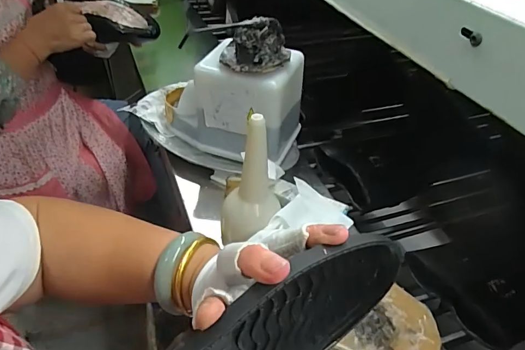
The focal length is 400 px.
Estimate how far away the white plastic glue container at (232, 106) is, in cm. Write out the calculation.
Edges: (227, 39), (278, 162)
True size ~ 23.1 cm
Size in pixels = sqrt((278 - 227)**2 + (162 - 39)**2) = 133 px
Distance = focal length * true size / size in pixels = 400 * 23.1 / 133 = 69.5 cm
